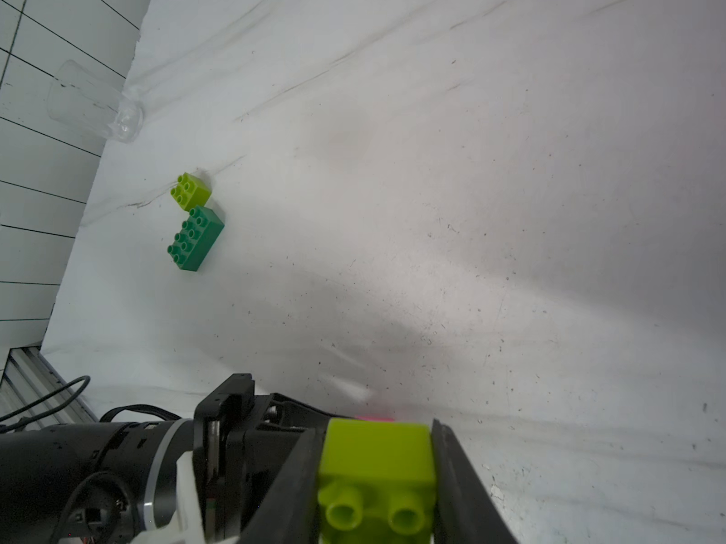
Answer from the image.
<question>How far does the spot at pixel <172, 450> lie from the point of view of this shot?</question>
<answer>0.187 metres</answer>
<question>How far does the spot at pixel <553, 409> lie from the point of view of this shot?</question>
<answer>0.196 metres</answer>
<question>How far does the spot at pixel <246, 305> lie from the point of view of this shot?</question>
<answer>0.323 metres</answer>
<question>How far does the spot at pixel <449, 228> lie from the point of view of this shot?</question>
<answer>0.241 metres</answer>
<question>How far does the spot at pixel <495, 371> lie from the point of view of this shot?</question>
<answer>0.214 metres</answer>
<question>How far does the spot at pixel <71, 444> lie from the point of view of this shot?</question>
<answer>0.179 metres</answer>
